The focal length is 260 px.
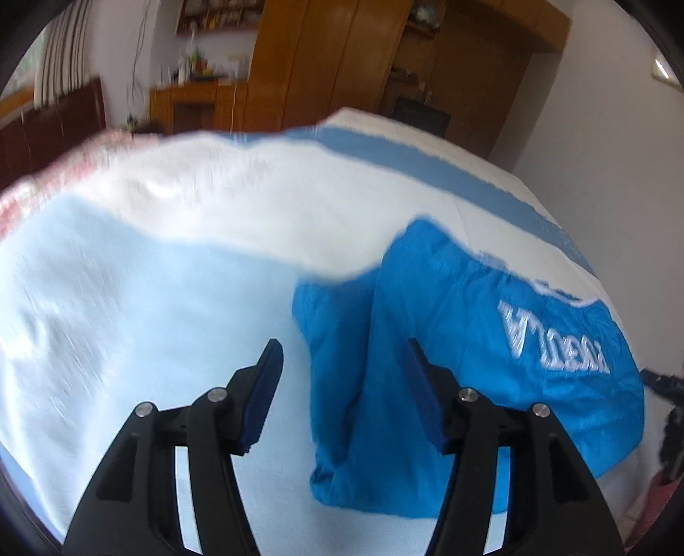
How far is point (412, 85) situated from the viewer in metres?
1.693

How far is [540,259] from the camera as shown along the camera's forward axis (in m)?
0.422

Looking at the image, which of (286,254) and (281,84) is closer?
(286,254)

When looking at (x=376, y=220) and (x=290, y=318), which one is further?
(x=376, y=220)

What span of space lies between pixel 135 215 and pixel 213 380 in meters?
0.237

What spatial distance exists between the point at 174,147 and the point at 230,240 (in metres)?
0.344

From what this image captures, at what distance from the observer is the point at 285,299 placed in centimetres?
21.6

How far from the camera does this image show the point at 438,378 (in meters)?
0.084

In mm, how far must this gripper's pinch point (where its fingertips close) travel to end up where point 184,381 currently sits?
127

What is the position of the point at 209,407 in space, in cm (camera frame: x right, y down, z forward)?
(-4.0, 3.9, 6.4)

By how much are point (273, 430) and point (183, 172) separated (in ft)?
1.247

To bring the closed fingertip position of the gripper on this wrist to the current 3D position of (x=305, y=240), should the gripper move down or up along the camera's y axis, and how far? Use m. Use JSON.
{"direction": "up", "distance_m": 0.075}

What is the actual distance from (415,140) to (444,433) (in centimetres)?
97.8

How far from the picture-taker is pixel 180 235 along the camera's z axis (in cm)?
23.5

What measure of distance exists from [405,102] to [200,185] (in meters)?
1.810

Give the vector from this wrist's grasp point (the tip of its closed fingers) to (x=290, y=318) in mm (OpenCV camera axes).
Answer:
(-41, -3, 73)

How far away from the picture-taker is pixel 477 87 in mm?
1817

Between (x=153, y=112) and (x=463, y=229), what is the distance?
2.792m

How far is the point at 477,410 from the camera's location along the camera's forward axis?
65mm

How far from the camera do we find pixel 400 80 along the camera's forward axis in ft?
5.396

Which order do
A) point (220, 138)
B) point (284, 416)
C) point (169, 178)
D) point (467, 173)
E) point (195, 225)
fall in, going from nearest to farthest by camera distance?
1. point (284, 416)
2. point (195, 225)
3. point (169, 178)
4. point (220, 138)
5. point (467, 173)

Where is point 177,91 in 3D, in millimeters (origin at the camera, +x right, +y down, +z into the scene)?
(-1481, -1671, 1527)

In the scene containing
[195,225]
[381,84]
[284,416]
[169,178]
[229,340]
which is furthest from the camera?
[381,84]

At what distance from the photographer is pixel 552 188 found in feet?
4.371

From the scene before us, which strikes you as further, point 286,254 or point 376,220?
point 376,220

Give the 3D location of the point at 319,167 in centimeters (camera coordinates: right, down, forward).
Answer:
(-3.9, -18.6, 41.0)

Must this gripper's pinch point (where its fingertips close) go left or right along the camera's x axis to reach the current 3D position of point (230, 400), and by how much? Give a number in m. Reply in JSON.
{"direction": "left", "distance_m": 0.035}
